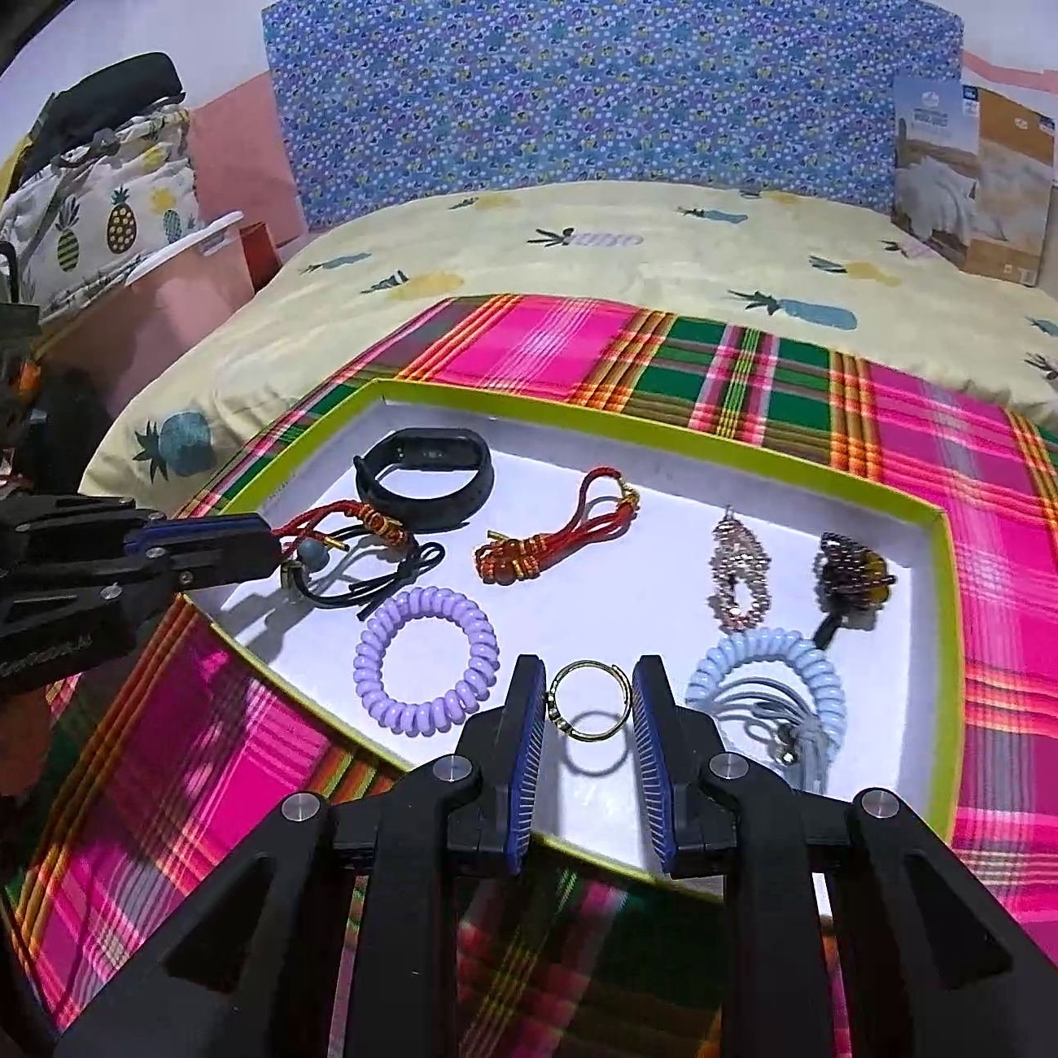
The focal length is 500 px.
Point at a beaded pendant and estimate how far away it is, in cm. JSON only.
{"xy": [739, 560], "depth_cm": 18.4}
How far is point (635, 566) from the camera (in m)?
0.188
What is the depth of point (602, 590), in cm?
18.2
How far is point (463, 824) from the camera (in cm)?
6.8
